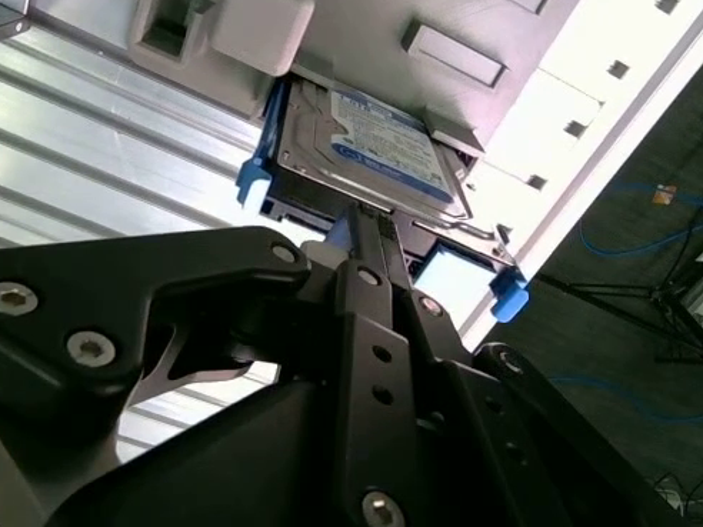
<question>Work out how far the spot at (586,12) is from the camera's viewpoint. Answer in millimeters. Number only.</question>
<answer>322</answer>
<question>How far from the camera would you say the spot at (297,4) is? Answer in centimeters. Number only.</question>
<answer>18.0</answer>
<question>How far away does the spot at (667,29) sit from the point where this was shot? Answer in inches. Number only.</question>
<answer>13.0</answer>
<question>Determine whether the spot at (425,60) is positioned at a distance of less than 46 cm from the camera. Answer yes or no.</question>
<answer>Yes.</answer>
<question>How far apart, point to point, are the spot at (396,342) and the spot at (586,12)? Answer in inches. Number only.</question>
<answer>11.6</answer>
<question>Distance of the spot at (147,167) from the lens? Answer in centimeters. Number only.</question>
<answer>35.9</answer>
